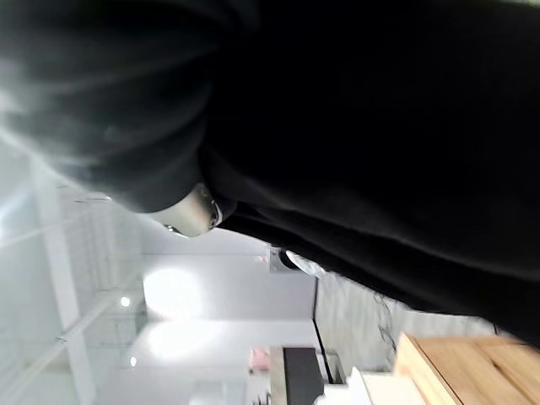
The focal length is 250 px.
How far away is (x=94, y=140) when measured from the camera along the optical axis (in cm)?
6.2

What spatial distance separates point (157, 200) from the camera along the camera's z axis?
0.268 feet

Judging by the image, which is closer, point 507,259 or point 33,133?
point 33,133

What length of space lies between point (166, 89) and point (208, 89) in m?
0.01

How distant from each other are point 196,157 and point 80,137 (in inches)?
1.15

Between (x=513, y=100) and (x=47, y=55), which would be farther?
(x=513, y=100)

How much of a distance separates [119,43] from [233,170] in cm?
4.1

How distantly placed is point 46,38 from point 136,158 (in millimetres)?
29

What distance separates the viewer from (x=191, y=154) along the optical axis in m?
0.08

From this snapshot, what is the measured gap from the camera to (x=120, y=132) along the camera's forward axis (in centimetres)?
6.1

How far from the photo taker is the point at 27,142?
63mm

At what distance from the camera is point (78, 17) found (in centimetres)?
4.3

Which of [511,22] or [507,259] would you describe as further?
[507,259]

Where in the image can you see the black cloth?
(380, 126)

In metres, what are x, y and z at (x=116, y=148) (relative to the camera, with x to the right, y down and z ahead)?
(-0.037, -0.016, 0.064)

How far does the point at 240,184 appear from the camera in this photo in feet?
0.27

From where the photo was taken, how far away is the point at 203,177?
0.09m

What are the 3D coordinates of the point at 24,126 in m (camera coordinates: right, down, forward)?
(-0.056, -0.020, 0.059)
